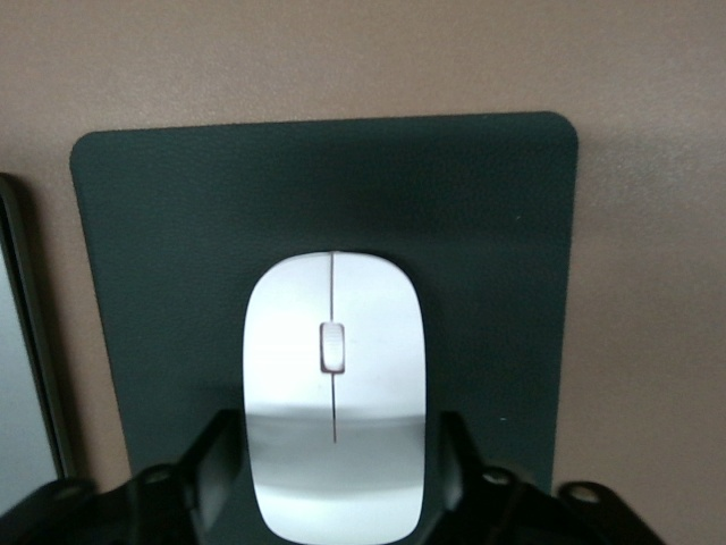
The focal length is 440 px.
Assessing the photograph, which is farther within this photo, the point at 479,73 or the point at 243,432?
the point at 243,432

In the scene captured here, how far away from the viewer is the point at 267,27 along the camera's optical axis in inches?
5.15

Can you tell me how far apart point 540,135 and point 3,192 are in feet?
0.549

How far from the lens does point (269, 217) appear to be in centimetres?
14.4

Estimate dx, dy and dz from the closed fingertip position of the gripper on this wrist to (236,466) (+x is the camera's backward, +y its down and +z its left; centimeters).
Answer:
(1.5, 0.2, 3.4)

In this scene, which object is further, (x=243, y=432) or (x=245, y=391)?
(x=243, y=432)

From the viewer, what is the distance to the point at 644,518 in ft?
0.571

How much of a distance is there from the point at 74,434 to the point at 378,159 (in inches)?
5.97

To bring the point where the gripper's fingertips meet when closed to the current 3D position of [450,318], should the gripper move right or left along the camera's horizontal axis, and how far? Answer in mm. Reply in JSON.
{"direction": "right", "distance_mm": 40}

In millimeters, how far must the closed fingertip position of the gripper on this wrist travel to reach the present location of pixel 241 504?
48

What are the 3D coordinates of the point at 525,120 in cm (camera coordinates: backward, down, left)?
(-13.7, -4.9, -5.0)

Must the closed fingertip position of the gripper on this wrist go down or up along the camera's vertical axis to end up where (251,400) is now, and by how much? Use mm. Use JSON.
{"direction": "up", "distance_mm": 24}

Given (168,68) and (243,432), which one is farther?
(243,432)

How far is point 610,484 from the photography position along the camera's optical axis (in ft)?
0.558

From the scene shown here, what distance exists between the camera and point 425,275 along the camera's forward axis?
0.149 meters

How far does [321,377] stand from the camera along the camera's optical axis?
135 mm

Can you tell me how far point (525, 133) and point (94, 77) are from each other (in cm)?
13.5

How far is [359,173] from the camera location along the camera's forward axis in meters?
0.140

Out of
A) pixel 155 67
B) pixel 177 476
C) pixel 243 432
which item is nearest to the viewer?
pixel 177 476

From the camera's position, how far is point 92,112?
0.137 metres

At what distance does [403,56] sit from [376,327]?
0.083 m

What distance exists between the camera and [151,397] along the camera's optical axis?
0.160m

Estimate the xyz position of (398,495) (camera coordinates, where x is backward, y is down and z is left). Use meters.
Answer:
(-0.148, 0.074, -0.011)

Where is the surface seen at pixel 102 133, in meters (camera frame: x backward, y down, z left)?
(-0.137, -0.045, 0.083)

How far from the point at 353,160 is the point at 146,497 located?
0.107 m

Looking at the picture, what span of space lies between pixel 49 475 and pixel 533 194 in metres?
0.195

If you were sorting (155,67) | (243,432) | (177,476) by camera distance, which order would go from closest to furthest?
(177,476), (155,67), (243,432)
